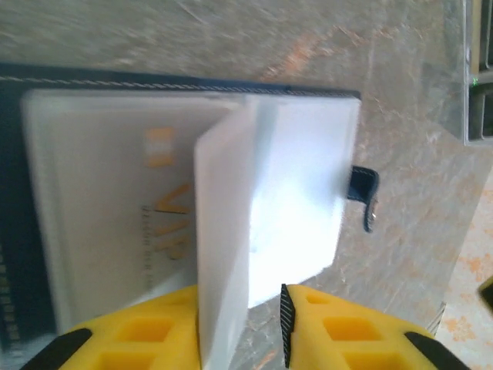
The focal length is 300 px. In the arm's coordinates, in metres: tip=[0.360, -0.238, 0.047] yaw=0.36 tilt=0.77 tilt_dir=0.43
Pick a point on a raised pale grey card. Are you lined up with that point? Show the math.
Raised pale grey card: at (223, 230)
Spot straight below the gripper: (222, 279)
Error right in the picture ~ 0.004 m
Error up in the picture ~ 0.016 m
Picture right, in the arm's axes = (cos(yaw), sin(yaw)) = (cos(0.36), sin(0.36)) = (0.936, 0.352)
Picture up, in the arm's axes = (-sin(yaw), cos(yaw)) = (-0.352, 0.936)
Move = error right * picture right + error up * picture up = 0.004 * (0.936, 0.352) + 0.016 * (-0.352, 0.936) = (-0.002, 0.016) m
Target = tip + move = (0.360, -0.238) + (-0.002, 0.016) = (0.358, -0.222) m
Distance to move = sqrt((-0.002)**2 + 0.016**2) = 0.016 m
Lined up (within 0.02 m)? 0.016 < 0.02, so yes
